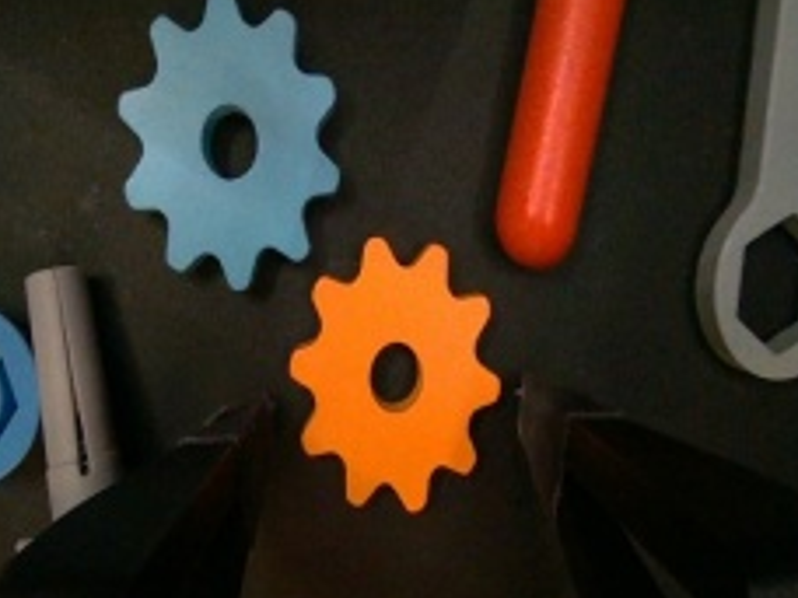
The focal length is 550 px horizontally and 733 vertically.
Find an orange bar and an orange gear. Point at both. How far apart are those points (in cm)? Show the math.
Orange bar: at (575, 78), depth ≈ 12.5 cm
Orange gear: at (393, 368), depth ≈ 14.9 cm
Offset across the image ≈ 6.5 cm
Depth offset = 14.9 - 12.5 = 2.4 cm
Straight-line distance = √(offset across the image² + depth offset²) = √(6.5² + 2.4²) = 6.9 cm
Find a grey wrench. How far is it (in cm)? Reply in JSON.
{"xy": [764, 271], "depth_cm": 14.7}
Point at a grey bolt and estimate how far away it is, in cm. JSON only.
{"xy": [61, 375], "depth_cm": 13.1}
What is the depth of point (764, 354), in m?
0.142
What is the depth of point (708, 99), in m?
0.143
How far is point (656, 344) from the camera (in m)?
0.149
